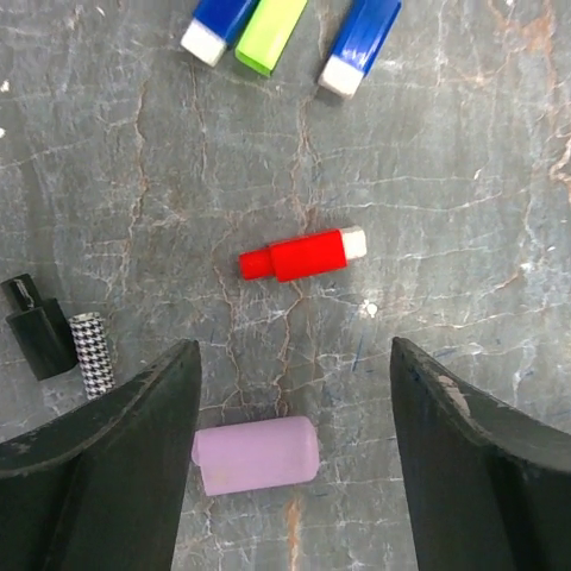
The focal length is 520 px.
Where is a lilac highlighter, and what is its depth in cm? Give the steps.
Position in the image: (256, 455)
Opposite edges: (251, 422), (260, 488)
Size in the image = √((260 - 251)² + (488 - 422)²) = 67 px
True size ≈ 2.3 cm
Distance = focal length × true size / size in the image = 520 × 2.3 / 67 = 17.9 cm
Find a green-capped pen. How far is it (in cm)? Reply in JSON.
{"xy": [252, 48], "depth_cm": 14.6}
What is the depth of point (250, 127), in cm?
16.3
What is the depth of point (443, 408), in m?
0.096
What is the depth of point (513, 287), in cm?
18.6
